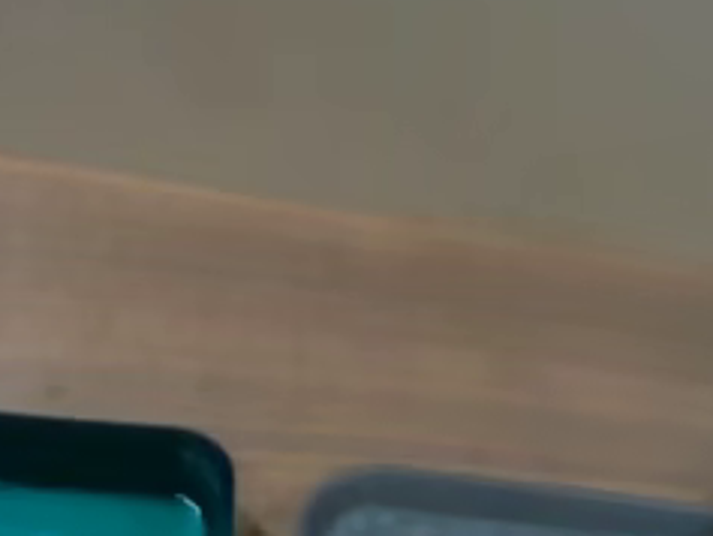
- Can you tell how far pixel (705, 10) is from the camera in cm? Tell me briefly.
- About 59.7 cm from the camera.
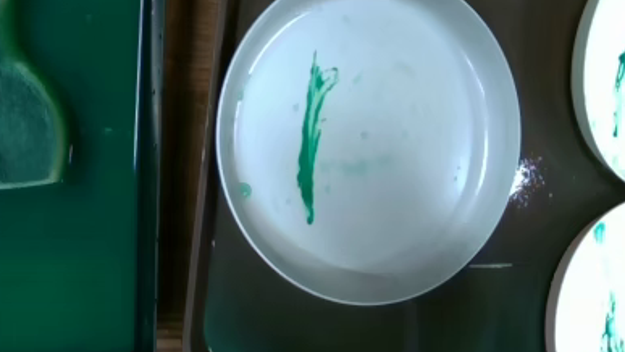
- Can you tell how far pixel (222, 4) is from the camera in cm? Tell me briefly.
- About 26.7 cm from the camera.
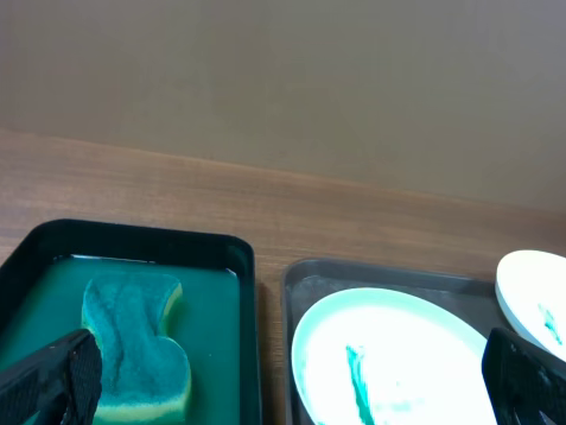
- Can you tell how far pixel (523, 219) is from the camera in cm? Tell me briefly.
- About 64.8 cm from the camera.
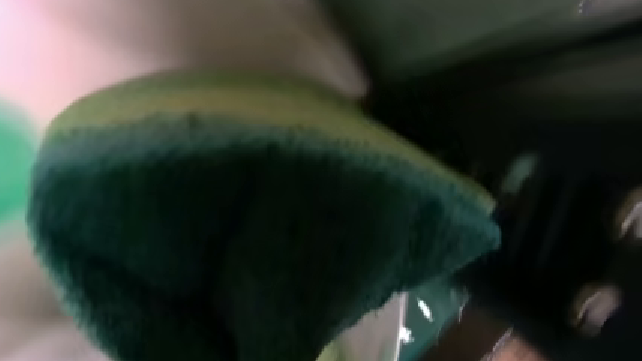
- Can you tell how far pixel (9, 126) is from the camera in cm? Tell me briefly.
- About 7.0 cm from the camera.
